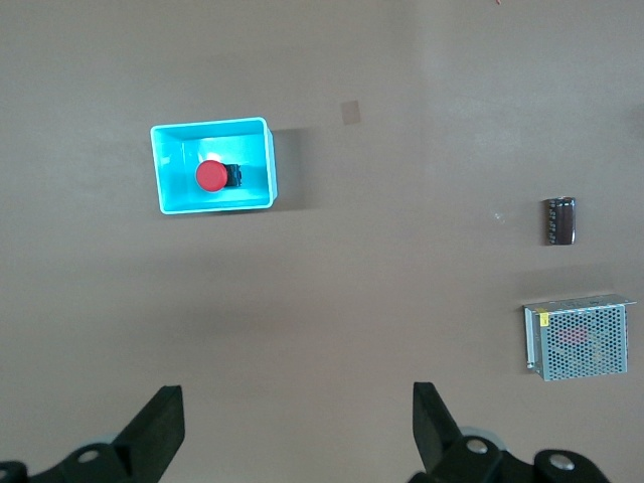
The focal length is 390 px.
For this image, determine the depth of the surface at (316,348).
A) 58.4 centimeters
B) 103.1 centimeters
A

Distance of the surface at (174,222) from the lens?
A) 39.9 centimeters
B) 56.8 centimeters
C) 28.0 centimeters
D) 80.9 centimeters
B

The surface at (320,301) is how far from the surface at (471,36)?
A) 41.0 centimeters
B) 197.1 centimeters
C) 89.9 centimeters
A

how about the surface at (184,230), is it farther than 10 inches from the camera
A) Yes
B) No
A

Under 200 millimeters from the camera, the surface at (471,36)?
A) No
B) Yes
A

